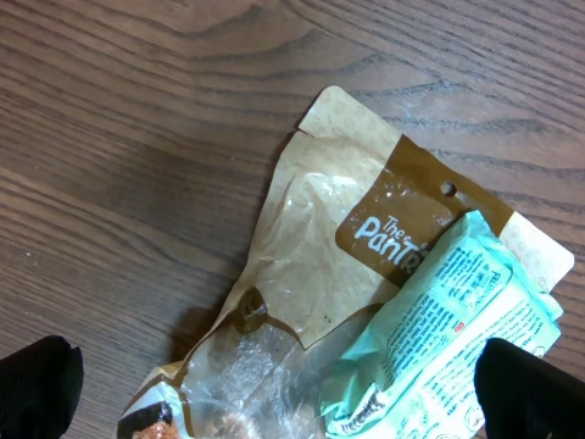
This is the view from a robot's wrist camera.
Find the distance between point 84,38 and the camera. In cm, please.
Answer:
18.6
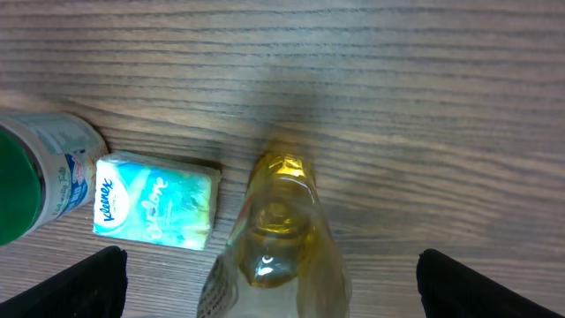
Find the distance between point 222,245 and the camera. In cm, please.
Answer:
21.3
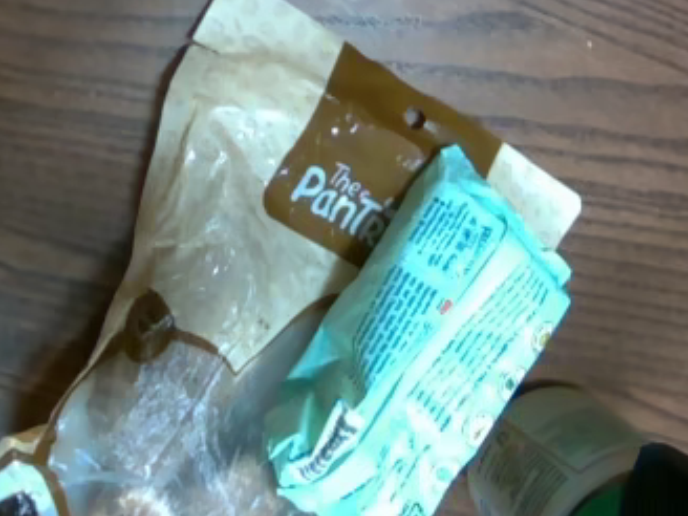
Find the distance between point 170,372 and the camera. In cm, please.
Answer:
20.5
